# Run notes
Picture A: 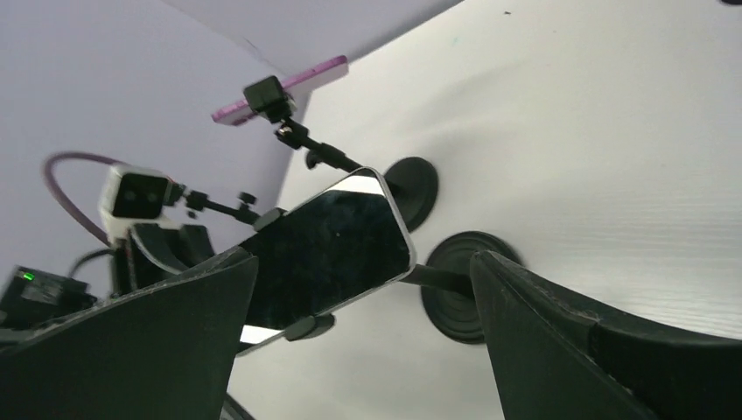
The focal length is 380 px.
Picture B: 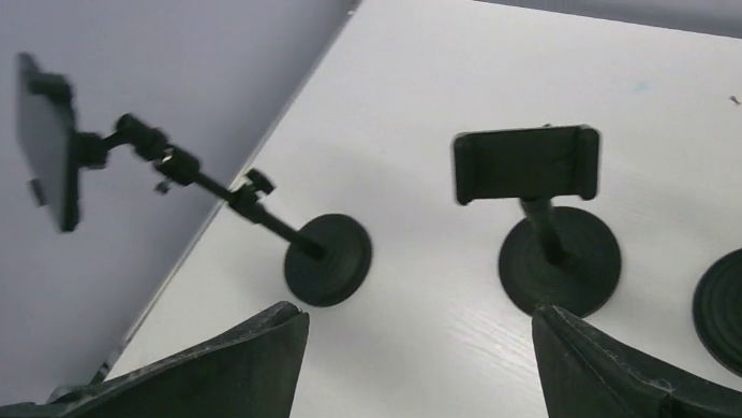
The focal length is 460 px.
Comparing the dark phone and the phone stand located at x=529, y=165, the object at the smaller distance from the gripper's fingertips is the phone stand.
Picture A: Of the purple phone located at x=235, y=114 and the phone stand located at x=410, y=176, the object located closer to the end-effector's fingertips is the purple phone.
